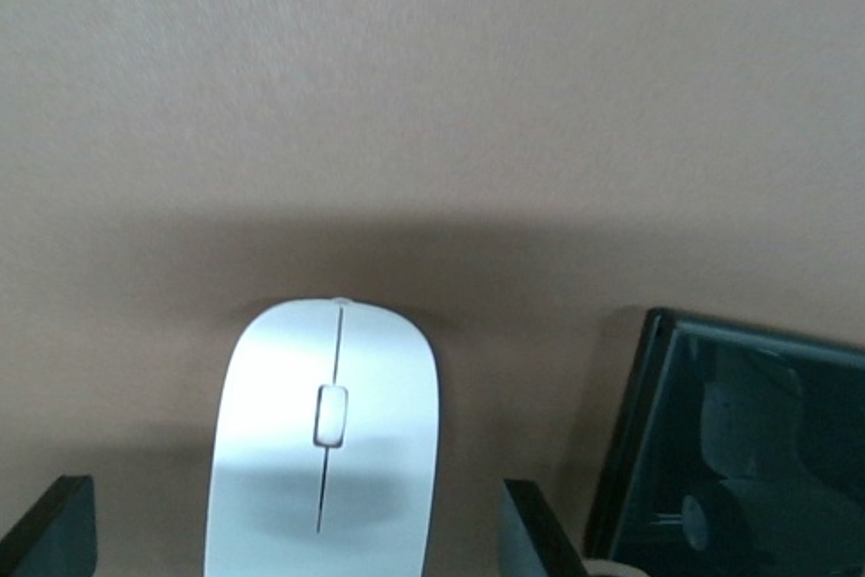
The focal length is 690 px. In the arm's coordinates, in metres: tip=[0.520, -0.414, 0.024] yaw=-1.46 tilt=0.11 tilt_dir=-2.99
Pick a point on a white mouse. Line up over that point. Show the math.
White mouse: at (326, 503)
Where the gripper would land: (301, 468)
Gap right in the image ≈ 0.006 m
Gap up in the image ≈ -0.010 m
Image right, in the arm's axes = (cos(yaw), sin(yaw)) = (cos(-1.46), sin(-1.46)) = (0.111, -0.994)
Image up, in the arm's axes = (-sin(yaw), cos(yaw)) = (0.994, 0.111)
Move = gap right · image right + gap up · image up = 0.006 · (0.111, -0.994) + (-0.010) · (0.994, 0.111) = (-0.009, -0.007) m
Target = tip + move = (0.520, -0.414) + (-0.009, -0.007) = (0.511, -0.421) m
Distance to move = √((-0.009)² + (-0.007)²) = 0.011 m
Lined up before the move (within 0.02 m)? 0.011 < 0.02, so yes
